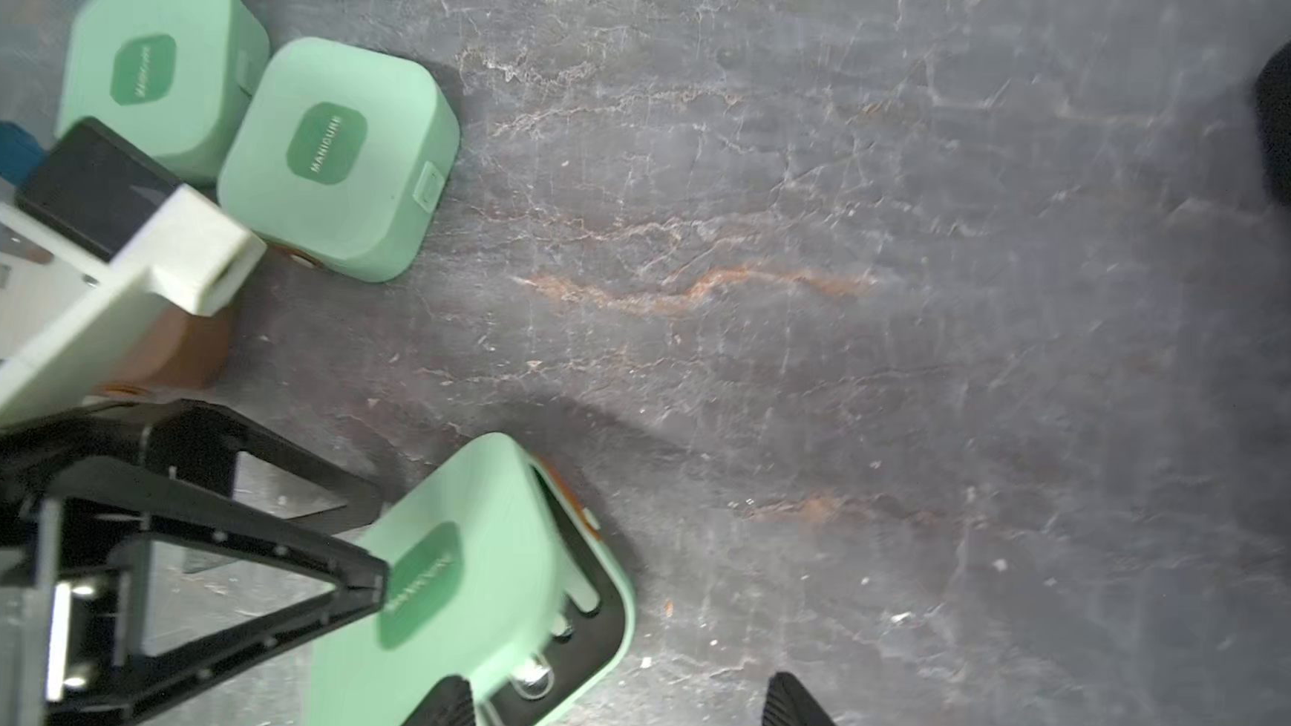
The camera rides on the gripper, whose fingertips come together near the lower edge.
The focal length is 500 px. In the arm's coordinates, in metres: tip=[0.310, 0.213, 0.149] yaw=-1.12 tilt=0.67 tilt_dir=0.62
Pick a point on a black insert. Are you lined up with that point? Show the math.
Black insert: at (601, 618)
Spot straight below the gripper: (663, 613)
Offset right in the image ≈ -0.027 m
Offset up in the image ≈ -0.001 m
Image right, in the arm's axes = (cos(yaw), sin(yaw)) = (cos(-1.12), sin(-1.12)) = (0.436, -0.900)
Image up, in the arm's axes = (-sin(yaw), cos(yaw)) = (0.900, 0.436)
Move = offset right * image right + offset up * image up = -0.027 * (0.436, -0.900) + (-0.001) * (0.900, 0.436) = (-0.013, 0.024) m
New position = tip + move = (0.310, 0.213) + (-0.013, 0.024) = (0.297, 0.237) m
Length of the move = sqrt((-0.013)^2 + 0.024^2) = 0.027 m
Lined up (within 0.02 m)? 0.027 >= 0.02, so no
